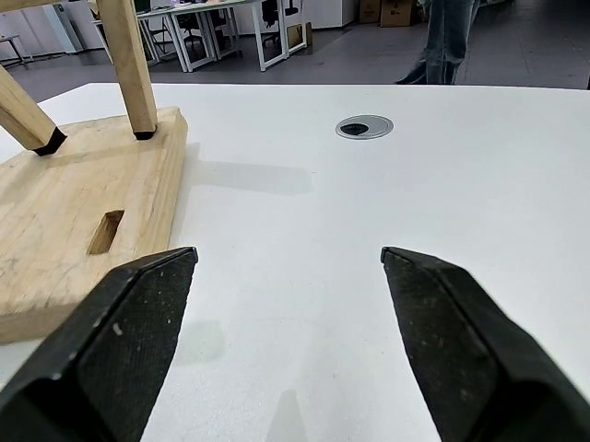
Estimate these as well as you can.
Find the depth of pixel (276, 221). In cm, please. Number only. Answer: 24.0
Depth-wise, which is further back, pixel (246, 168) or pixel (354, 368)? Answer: pixel (246, 168)
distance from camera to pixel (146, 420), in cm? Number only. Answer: 6.6
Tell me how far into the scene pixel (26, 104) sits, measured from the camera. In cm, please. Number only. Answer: 27.2
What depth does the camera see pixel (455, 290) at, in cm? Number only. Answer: 6.0
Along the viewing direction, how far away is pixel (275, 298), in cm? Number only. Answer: 18.6
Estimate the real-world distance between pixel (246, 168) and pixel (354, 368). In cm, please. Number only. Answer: 22.9
